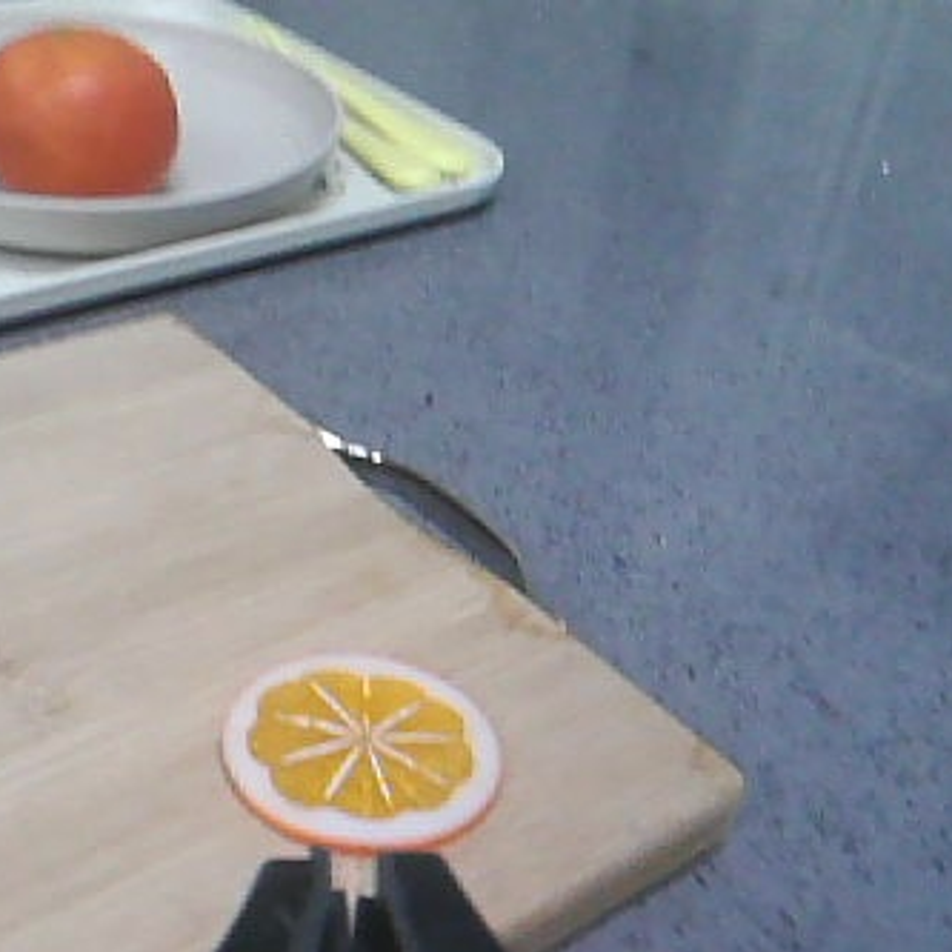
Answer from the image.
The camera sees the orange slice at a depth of 290 millimetres.
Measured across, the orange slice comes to 57 millimetres.
